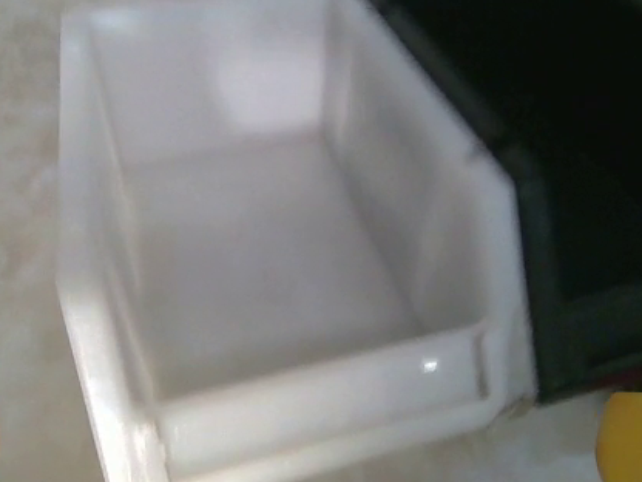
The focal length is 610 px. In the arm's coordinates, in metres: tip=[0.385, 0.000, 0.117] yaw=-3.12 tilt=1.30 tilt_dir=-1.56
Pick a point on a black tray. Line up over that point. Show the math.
Black tray: at (639, 317)
Where the gripper would land: below the picture
Offset right in the picture ~ 0.106 m
Offset up in the picture ~ 0.067 m
Picture right, in the arm's axes = (cos(yaw), sin(yaw)) = (cos(-3.12), sin(-3.12)) = (-1.000, -0.022)
Picture up, in the arm's axes = (-sin(yaw), cos(yaw)) = (0.022, -1.000)
Move = offset right * picture right + offset up * picture up = 0.106 * (-1.000, -0.022) + 0.067 * (0.022, -1.000) = (-0.105, -0.069) m
New position = tip + move = (0.385, 0.000) + (-0.105, -0.069) = (0.280, -0.069) m
Distance to move = sqrt((-0.105)**2 + (-0.069)**2) = 0.126 m
Lined up before moving (within 0.02 m)? 0.126 >= 0.02, so no
